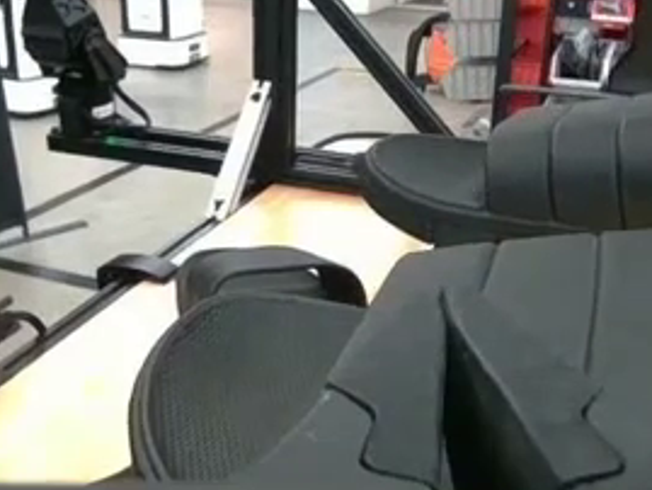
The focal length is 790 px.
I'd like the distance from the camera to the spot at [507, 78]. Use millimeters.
2274 millimeters.

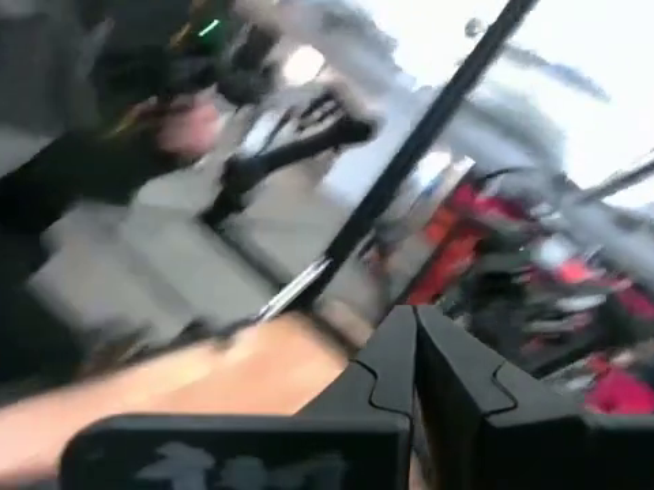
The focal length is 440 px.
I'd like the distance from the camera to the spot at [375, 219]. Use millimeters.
722 millimeters.

